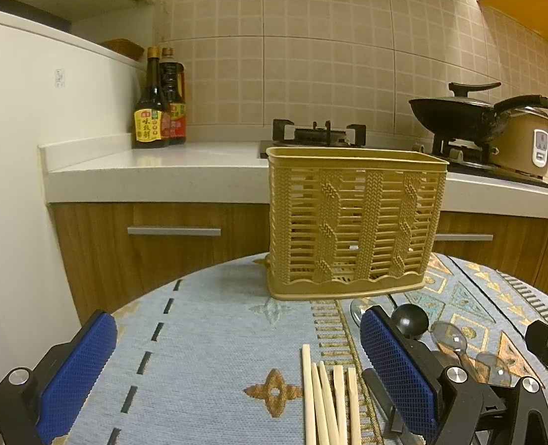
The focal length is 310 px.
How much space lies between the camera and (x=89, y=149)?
0.504m

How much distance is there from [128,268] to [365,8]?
1.047 meters

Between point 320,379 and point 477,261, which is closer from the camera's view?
point 320,379

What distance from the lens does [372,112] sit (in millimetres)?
936

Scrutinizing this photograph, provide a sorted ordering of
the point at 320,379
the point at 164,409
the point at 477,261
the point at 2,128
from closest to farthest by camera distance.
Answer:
the point at 164,409
the point at 320,379
the point at 2,128
the point at 477,261

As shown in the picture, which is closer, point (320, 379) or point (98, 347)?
point (98, 347)

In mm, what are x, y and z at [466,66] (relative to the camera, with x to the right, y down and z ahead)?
(756, -589, 880)

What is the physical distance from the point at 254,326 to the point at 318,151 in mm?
189

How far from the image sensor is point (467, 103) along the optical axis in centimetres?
57.5

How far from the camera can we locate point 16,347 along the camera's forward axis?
0.293 m

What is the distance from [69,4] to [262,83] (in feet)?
2.290

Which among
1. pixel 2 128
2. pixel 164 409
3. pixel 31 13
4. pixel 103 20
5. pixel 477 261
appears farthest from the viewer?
pixel 103 20

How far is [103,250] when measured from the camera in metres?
0.434

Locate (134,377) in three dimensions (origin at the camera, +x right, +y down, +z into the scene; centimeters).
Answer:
(-10.3, 11.8, 19.2)

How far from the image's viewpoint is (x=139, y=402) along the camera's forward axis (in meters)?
0.171

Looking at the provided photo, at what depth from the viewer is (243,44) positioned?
85.0cm

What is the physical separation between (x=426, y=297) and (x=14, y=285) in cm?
53.2

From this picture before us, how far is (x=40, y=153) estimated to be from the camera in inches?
14.33

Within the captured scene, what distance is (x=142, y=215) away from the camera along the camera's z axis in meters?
0.416

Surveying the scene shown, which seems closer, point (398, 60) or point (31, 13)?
point (31, 13)

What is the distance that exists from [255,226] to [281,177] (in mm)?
173

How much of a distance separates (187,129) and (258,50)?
1.146 ft

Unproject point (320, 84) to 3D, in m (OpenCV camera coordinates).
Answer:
(0.159, -0.441, 0.903)
